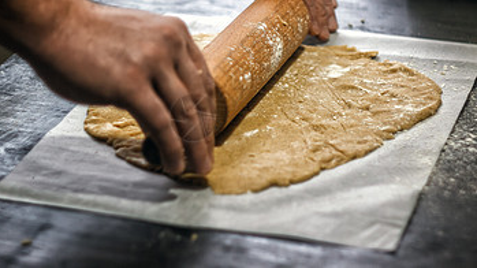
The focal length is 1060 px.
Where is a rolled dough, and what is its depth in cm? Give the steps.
Location: (298, 118)
Endpoints: (120, 156), (440, 90)
Apparent span = √((440 − 120)² + (156 − 90)²) = 327 px
Actual span ≈ 28.6 cm
Depth = focal length × actual span ÷ apparent span = 1060 × 28.6 ÷ 327 = 92.7 cm
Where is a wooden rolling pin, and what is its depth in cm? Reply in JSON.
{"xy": [250, 54], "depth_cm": 94.4}
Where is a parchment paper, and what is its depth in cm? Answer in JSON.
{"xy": [276, 209], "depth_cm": 81.5}
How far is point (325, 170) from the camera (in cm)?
86.6
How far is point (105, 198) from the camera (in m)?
0.823
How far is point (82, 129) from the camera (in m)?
0.916
